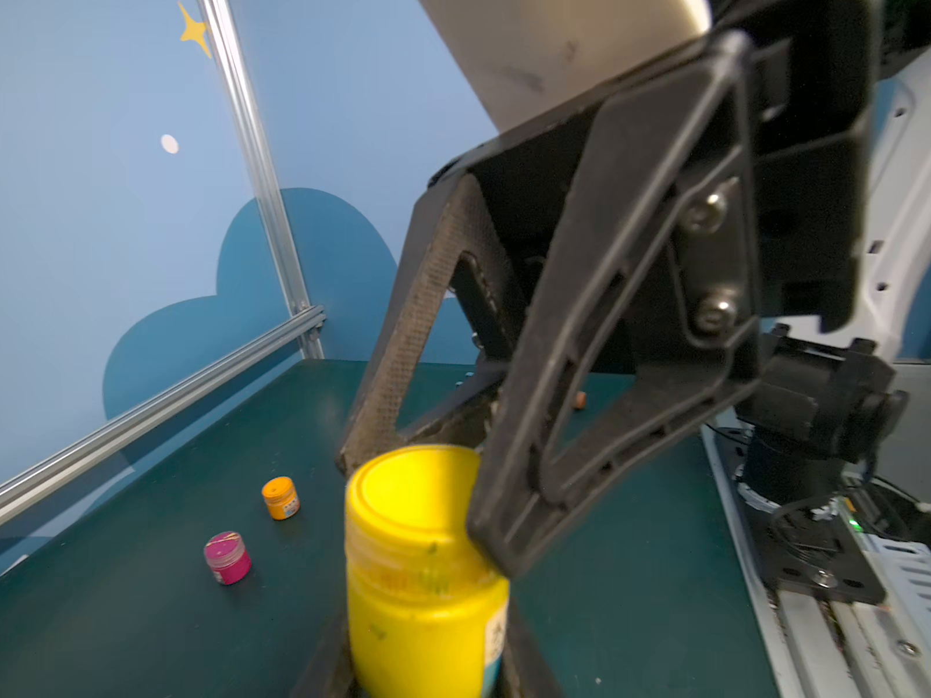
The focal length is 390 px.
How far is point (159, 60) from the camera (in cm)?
55.2
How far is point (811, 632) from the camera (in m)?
0.272
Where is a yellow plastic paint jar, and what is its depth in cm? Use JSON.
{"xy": [425, 587], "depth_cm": 6.2}
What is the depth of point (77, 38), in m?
0.470
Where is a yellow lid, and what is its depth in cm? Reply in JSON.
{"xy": [413, 554], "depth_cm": 6.1}
